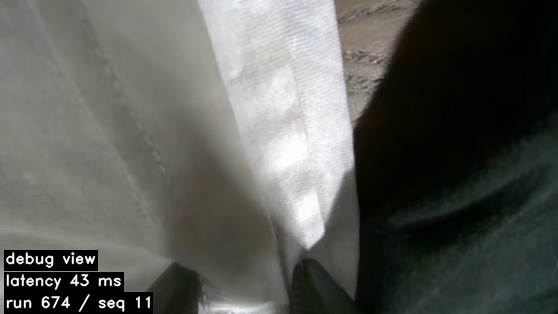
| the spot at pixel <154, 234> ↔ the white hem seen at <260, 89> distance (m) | 0.041 |
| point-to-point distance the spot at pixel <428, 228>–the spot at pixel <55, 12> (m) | 0.090 |
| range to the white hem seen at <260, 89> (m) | 0.080 |
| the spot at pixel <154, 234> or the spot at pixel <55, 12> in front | spot at pixel <55, 12> |
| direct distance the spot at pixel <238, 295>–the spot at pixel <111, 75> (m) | 0.060 |
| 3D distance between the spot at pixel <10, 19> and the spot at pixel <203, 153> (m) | 0.042 |
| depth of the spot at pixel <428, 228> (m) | 0.100 |
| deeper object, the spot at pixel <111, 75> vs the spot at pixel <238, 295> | spot at pixel <238, 295> |
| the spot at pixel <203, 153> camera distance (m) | 0.085 |
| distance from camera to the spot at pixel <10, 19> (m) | 0.065 |
